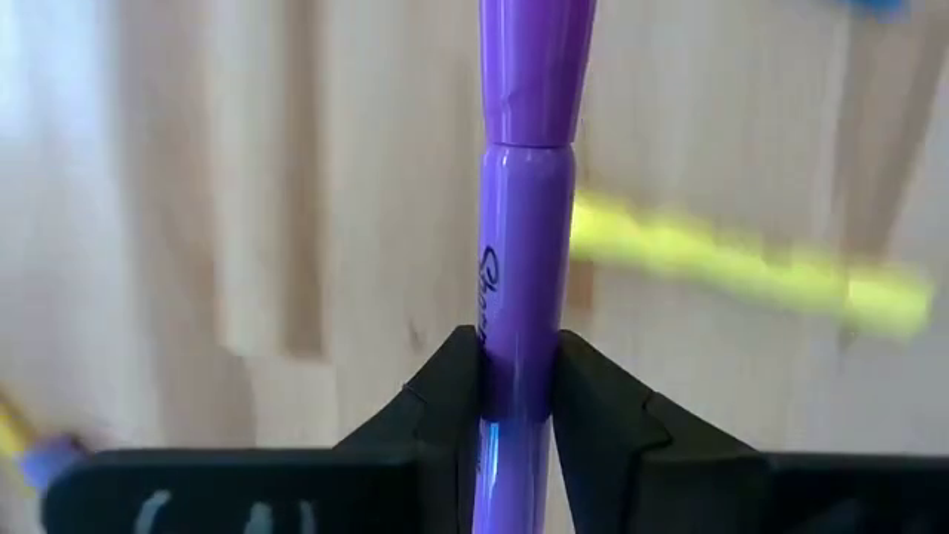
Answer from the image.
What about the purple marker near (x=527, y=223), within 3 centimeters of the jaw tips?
no

